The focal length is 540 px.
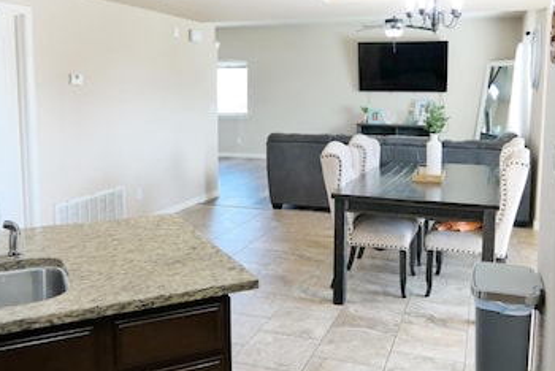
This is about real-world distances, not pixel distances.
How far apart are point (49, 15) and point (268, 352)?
319 centimetres

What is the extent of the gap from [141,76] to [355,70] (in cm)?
466

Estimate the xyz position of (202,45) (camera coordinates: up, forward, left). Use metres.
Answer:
(1.78, 6.68, 0.95)

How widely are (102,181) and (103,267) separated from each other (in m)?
3.54

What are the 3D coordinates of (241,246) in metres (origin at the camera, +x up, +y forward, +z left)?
(-0.55, 4.98, 0.32)

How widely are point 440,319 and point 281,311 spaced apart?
1.01m

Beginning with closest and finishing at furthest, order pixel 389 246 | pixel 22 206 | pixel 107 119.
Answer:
pixel 389 246
pixel 22 206
pixel 107 119

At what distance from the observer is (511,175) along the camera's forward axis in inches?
130

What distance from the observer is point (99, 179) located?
510cm

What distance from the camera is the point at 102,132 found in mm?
5077

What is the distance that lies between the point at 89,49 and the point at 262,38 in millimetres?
5362

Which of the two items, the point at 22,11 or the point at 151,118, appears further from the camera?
the point at 151,118

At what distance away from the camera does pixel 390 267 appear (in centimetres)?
442

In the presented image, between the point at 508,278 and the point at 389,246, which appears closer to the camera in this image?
the point at 508,278

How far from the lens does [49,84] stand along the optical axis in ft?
14.4

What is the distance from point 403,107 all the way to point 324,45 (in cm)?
179

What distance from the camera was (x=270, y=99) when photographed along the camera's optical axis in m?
9.91

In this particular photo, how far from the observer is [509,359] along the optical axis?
7.38 ft

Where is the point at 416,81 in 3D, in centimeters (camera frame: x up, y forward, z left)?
(173, 870, -230)

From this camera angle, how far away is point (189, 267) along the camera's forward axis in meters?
1.76

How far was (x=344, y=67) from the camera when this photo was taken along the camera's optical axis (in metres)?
9.28

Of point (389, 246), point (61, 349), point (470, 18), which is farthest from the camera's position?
point (470, 18)

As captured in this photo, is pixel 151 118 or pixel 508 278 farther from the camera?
pixel 151 118
